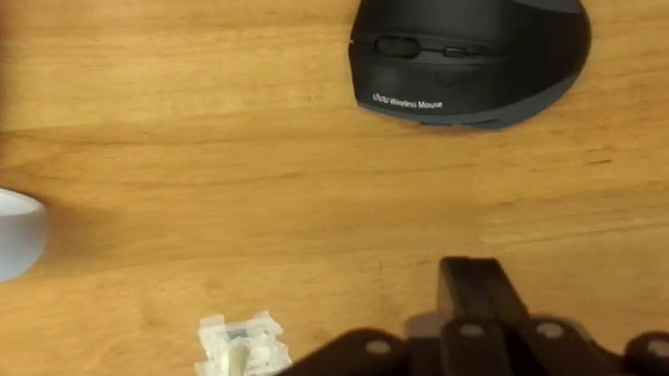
How far would I have to move to get from the spot at [333, 34] to the wooden tabletop at [169, 125] in a straight line in centimeters? Just the number.
8.5
Can you estimate how far the spot at [512, 194] is from the spot at [491, 243] in centimeters? Just the number.
2.7
Report the point-to-point distance between the spot at [483, 368] and the spot at [588, 35]. Use centimeters. Just the number.
21.8
For this image, determine the depth of the wooden tabletop at [169, 125]. Use centimeters. Just the number.
30.7
Which object, the spot at [491, 243] or the spot at [483, 368], has more distance to the camera?
spot at [491, 243]
From where this photo was taken, how far away is the spot at [46, 35] in centimeters? Just the number.
29.3
Find the depth of the spot at [192, 142]. Use centimeters. Just the number.
31.0
